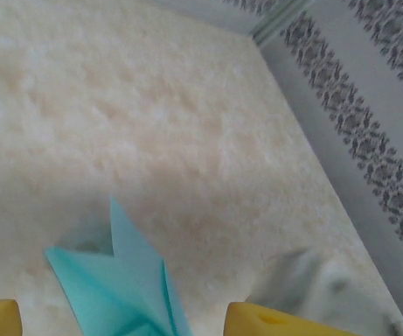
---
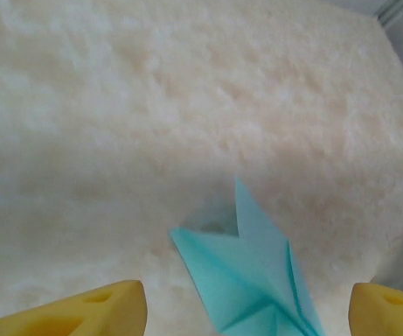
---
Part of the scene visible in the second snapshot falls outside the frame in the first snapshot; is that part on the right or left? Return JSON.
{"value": "left"}
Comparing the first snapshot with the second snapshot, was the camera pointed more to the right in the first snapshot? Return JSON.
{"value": "yes"}
